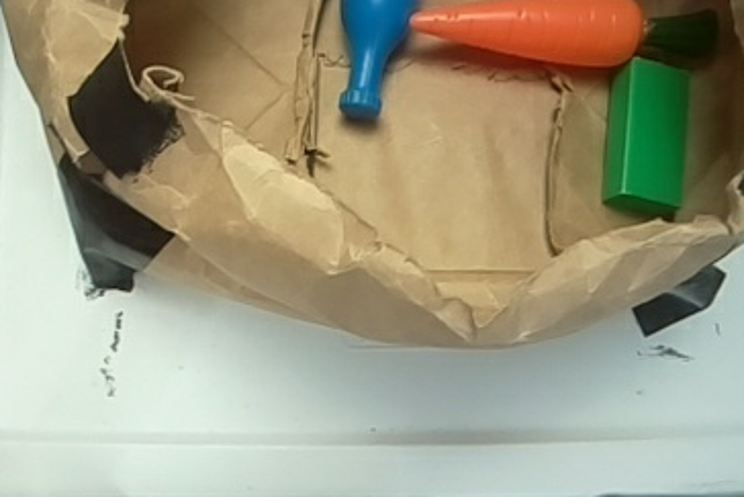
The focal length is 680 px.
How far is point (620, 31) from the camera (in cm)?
26.5
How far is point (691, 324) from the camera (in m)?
0.285
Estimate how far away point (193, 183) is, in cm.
17.9
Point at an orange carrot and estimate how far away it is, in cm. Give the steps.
Position in the image: (556, 27)
Edge pixels: (417, 30), (644, 30)
Span in the image = 644 - 417 = 227 px
Real span: about 9.3 cm
Depth = focal length * real span / span in the image = 680 * 9.3 / 227 = 27.9 cm
